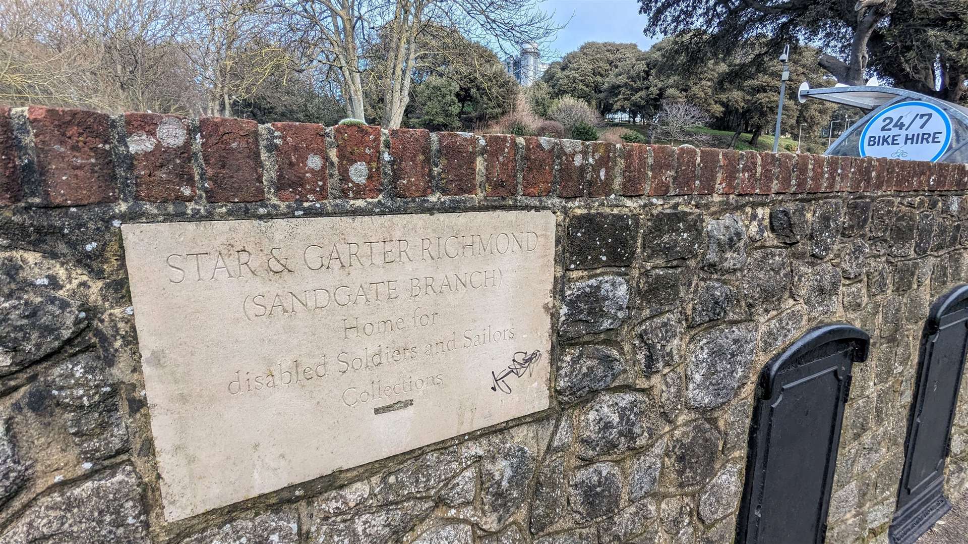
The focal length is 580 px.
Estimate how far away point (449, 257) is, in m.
0.839
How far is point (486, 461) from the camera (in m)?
0.933
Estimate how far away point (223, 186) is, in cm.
70.6
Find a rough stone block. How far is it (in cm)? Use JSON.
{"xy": [254, 530], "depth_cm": 78.9}
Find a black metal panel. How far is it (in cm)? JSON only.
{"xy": [798, 436], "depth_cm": 132.9}
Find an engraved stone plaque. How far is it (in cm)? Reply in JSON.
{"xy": [331, 339], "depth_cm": 78.5}
